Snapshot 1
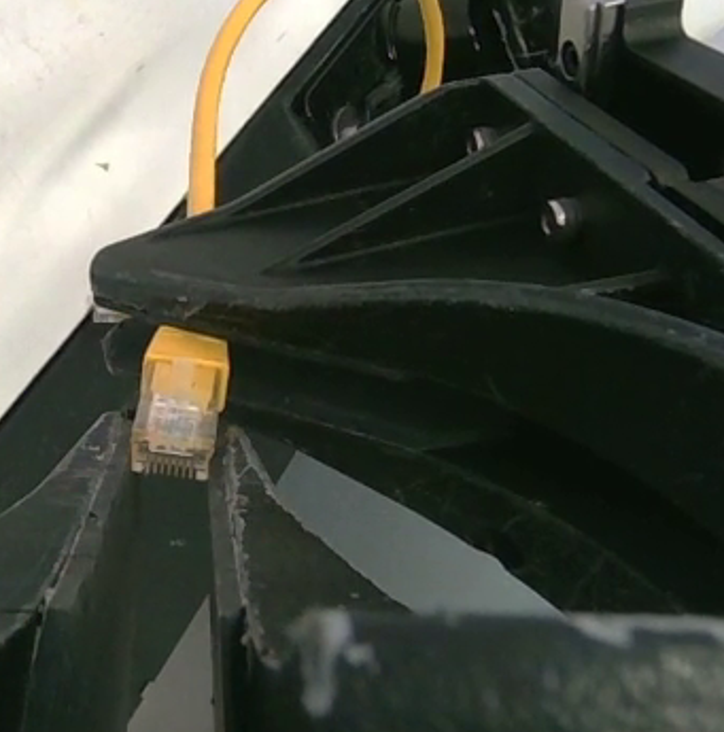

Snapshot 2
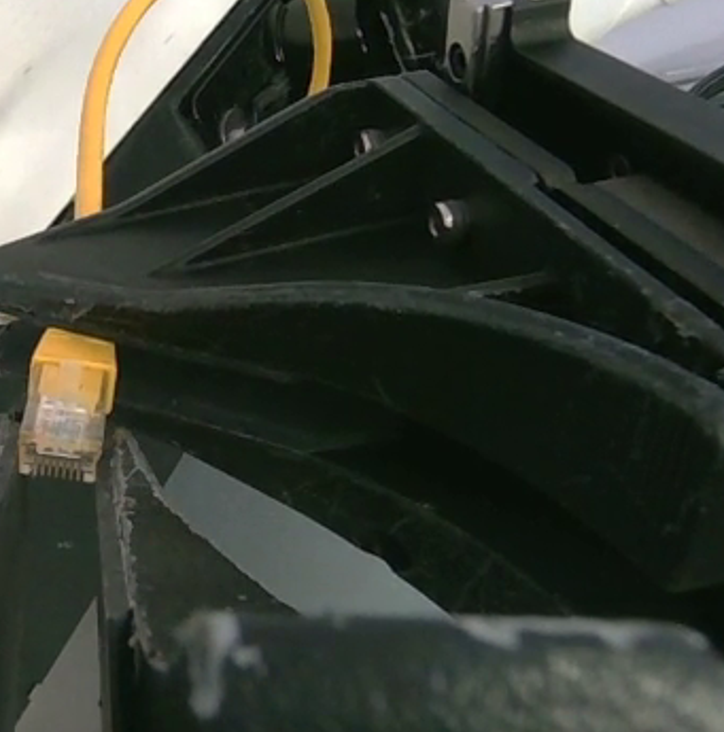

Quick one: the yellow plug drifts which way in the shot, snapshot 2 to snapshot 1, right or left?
right

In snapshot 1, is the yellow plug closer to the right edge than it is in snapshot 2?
yes

